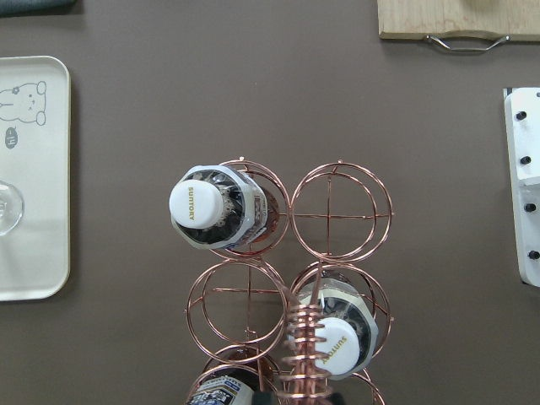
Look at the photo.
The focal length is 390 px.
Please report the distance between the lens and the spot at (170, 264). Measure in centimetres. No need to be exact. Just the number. 49
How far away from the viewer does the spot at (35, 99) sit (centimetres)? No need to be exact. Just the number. 51
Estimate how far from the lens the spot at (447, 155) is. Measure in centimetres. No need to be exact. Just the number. 52
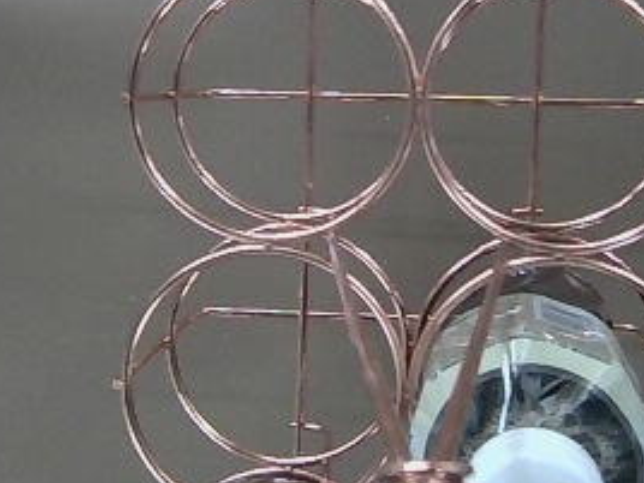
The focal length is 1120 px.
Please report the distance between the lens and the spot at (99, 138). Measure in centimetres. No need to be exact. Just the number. 52
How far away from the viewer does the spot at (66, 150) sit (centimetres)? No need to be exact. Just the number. 53
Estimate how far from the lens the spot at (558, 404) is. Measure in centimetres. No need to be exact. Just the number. 28
